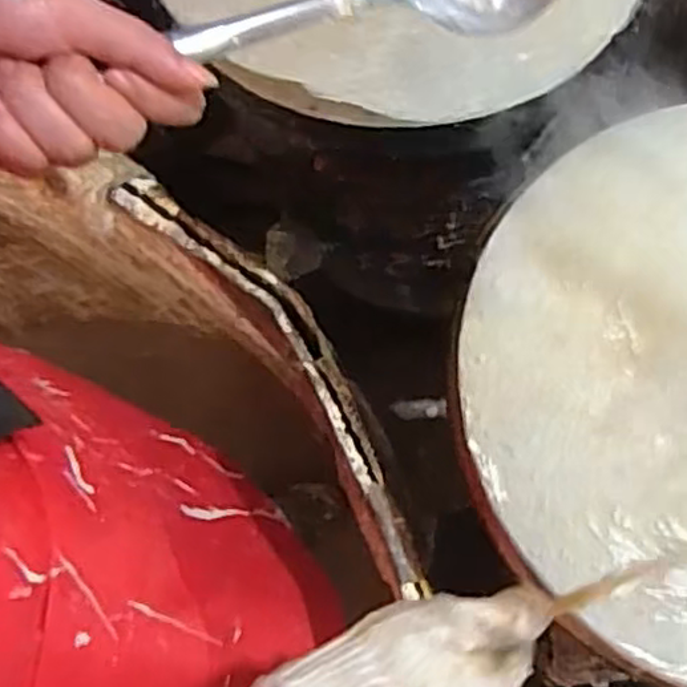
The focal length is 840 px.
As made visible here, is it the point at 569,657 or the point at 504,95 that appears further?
the point at 569,657

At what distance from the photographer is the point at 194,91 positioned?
1.189 feet

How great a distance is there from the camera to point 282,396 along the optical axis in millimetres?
1389

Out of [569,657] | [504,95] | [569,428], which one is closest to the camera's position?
[569,428]

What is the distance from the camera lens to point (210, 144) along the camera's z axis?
1.092 metres

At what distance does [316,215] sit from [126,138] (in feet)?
1.623

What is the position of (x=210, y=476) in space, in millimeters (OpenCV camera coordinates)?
(-107, 112, 754)

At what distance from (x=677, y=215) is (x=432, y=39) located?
22.1cm

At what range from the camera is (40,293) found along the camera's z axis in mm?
1357

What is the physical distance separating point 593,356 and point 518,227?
10.2cm

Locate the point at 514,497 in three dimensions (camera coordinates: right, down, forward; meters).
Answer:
(0.103, 0.091, 0.489)

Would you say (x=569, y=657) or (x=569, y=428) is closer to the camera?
(x=569, y=428)

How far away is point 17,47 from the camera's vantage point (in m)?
0.341

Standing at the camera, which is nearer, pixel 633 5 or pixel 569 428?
pixel 569 428

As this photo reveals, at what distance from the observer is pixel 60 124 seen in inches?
13.64

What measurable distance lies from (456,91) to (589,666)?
2.113ft

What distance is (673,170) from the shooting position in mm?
536

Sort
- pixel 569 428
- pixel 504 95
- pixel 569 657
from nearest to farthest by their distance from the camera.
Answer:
pixel 569 428 < pixel 504 95 < pixel 569 657

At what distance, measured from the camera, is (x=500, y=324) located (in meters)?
0.520

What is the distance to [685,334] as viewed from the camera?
494 millimetres

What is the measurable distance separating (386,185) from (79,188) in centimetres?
23.8

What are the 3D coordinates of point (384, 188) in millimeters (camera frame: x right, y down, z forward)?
(38, -134, 718)

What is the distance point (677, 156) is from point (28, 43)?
15.68 inches
